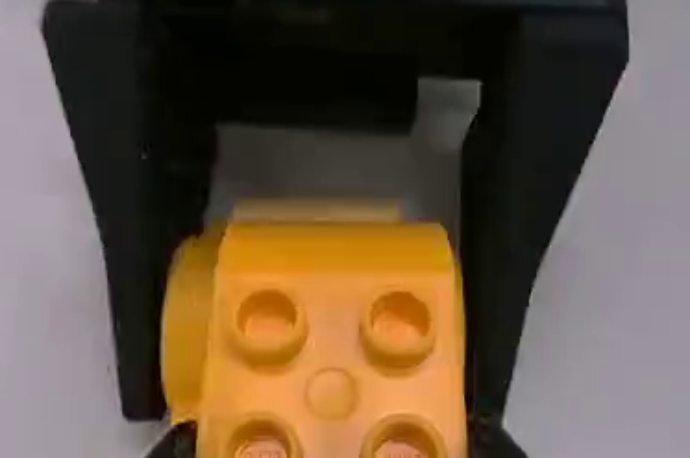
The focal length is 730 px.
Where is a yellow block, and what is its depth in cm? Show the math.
Pixel: (311, 335)
Opposite edges: (199, 433), (465, 421)
Size in the image = √((465 − 199)² + (433 − 421)²) = 266 px
Actual size ≈ 3.2 cm
Distance from the camera = focal length × actual size ÷ size in the image = 730 × 3.2 ÷ 266 = 8.8 cm
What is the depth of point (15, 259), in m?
0.18
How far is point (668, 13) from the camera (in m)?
0.23
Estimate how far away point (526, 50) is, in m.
0.12
